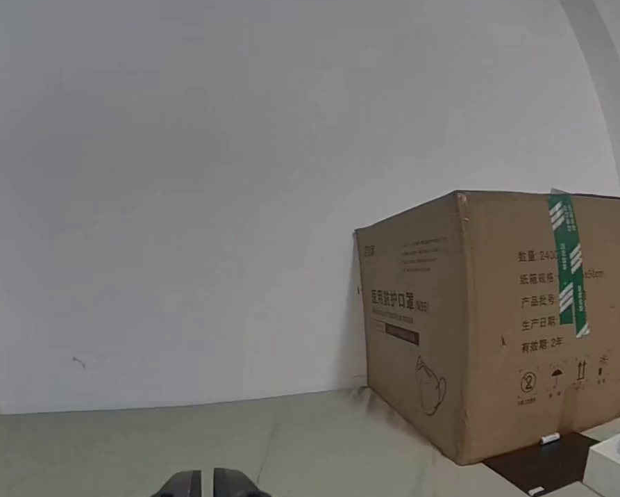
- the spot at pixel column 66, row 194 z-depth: 109.6 cm.
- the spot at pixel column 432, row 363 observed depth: 79.5 cm.
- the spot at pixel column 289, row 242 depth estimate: 122.8 cm.
